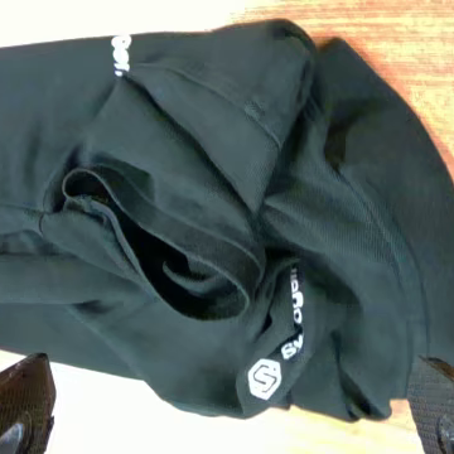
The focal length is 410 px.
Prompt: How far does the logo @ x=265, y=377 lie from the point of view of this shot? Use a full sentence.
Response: The camera is separated from the logo @ x=265, y=377 by 190 mm.

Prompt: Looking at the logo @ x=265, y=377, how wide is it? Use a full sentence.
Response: The breadth of the logo @ x=265, y=377 is about 16 mm.

